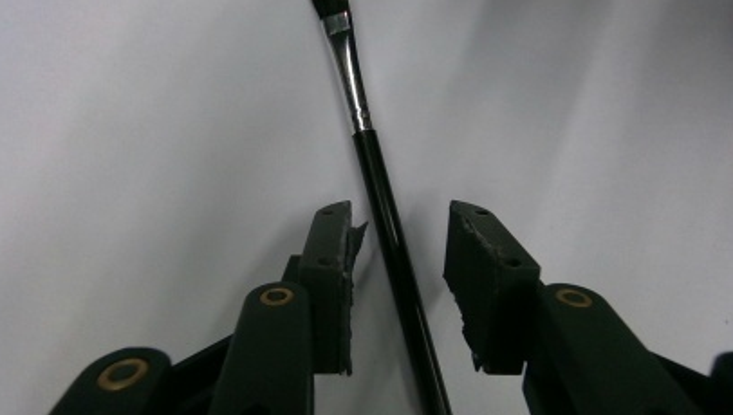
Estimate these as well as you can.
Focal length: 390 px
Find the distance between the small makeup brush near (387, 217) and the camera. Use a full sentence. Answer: The camera sees the small makeup brush near (387, 217) at a depth of 4.7in.
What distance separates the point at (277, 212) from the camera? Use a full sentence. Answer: From where the picture was taken, the point at (277, 212) is about 4.7in away.
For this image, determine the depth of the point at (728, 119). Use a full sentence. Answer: Looking through the camera, the point at (728, 119) is about 5.3in away.
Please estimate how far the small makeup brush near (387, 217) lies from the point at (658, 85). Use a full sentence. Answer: Measured point to point, the small makeup brush near (387, 217) and the point at (658, 85) are 4.2in apart.
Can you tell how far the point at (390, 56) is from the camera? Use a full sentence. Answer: The depth of the point at (390, 56) is 5.2in.
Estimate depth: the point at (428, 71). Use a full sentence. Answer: From the viewpoint of this photo, the point at (428, 71) is 5.2in away.
